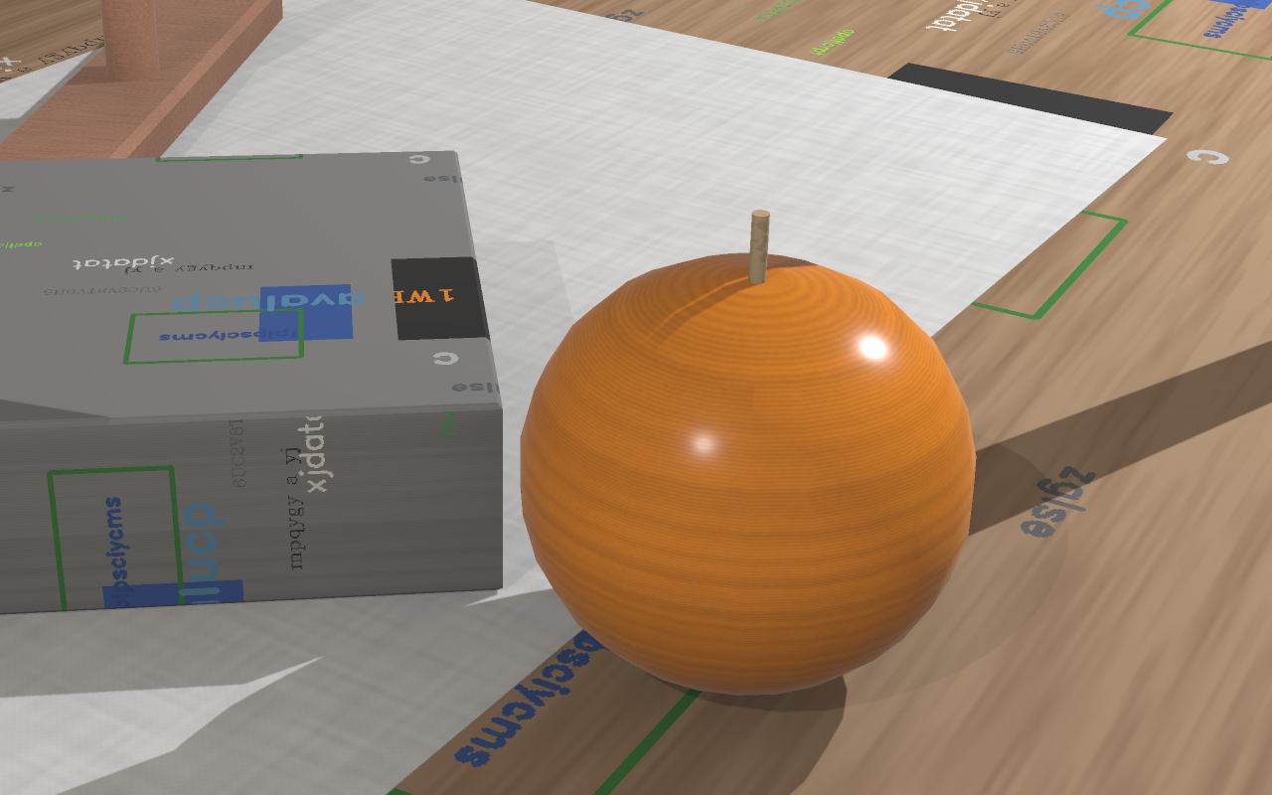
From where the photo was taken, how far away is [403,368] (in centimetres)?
34.2

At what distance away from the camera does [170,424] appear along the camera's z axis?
1.069 feet

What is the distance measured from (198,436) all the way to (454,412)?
38mm

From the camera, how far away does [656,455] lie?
0.291 metres

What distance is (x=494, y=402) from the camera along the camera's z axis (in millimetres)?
332

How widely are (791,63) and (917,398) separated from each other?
0.299 meters

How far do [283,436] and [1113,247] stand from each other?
221 mm

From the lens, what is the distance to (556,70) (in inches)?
22.62

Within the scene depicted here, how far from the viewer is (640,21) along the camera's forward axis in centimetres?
61.5

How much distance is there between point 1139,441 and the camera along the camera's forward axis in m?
0.399

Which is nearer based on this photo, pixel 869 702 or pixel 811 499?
pixel 811 499

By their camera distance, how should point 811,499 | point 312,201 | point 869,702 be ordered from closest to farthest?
point 811,499 < point 869,702 < point 312,201

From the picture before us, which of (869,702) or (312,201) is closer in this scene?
(869,702)

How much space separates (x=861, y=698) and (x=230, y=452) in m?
0.101

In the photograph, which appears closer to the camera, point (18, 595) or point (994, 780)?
point (994, 780)

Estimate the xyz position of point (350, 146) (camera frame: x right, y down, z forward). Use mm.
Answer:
(-68, -60, 521)

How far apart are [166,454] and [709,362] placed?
0.289ft

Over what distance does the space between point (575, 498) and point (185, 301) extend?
9.6cm

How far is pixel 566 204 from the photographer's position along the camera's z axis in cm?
49.2

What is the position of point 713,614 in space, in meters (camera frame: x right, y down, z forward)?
(0.010, 0.029, 0.294)

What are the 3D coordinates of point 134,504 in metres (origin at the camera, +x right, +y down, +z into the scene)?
(-0.076, 0.016, 0.331)

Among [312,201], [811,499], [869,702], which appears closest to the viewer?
[811,499]

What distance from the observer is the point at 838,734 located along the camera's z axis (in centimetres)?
31.6
